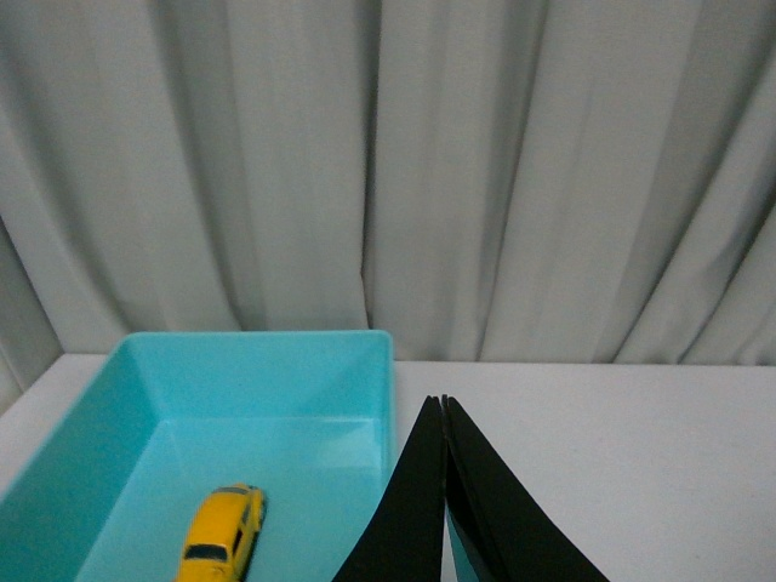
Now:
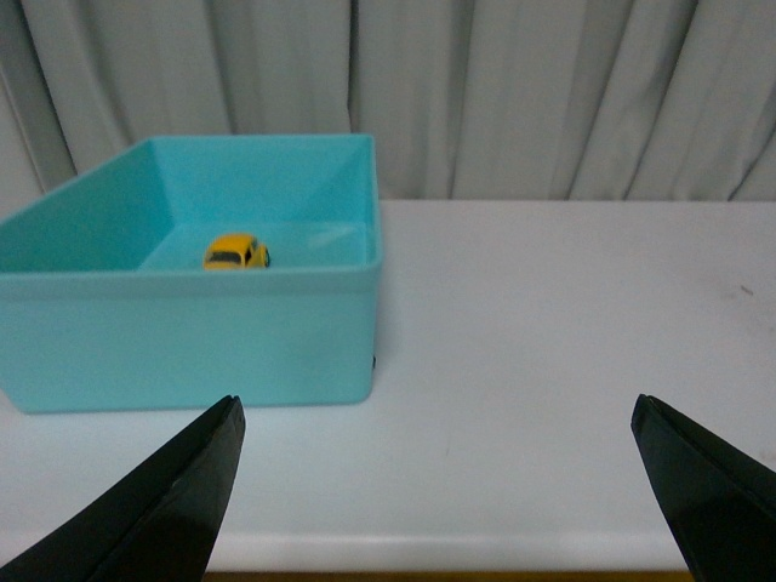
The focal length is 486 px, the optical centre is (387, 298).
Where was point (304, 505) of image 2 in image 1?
out of view
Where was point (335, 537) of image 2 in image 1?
out of view
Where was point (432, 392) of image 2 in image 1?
hidden
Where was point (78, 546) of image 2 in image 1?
on the gripper
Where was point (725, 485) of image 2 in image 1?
on the gripper
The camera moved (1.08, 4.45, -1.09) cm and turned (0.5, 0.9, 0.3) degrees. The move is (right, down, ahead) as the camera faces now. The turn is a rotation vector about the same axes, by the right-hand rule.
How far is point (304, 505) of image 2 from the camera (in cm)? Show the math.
Match in image 1: out of view, so can't triangulate
Depth by eye ≈ 27.0 cm
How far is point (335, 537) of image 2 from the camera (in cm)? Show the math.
Match in image 1: out of view, so can't triangulate
Depth by eye ≈ 25.4 cm
